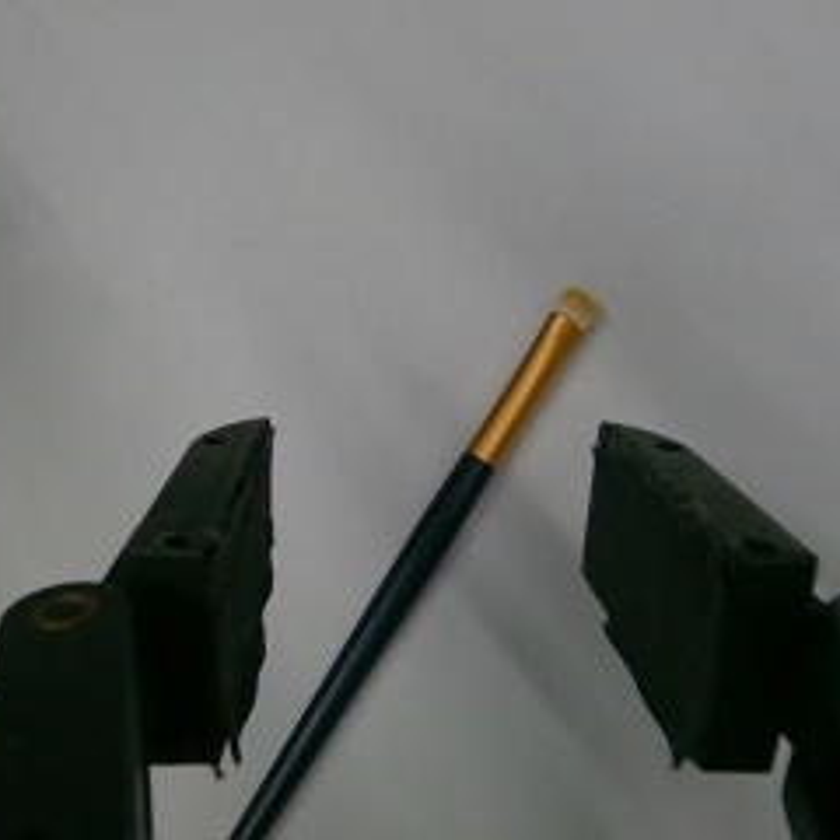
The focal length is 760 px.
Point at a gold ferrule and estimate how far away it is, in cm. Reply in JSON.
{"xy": [561, 334], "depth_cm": 16.5}
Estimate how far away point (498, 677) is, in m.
0.15
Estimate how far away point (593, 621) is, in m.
0.15
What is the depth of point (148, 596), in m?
0.07
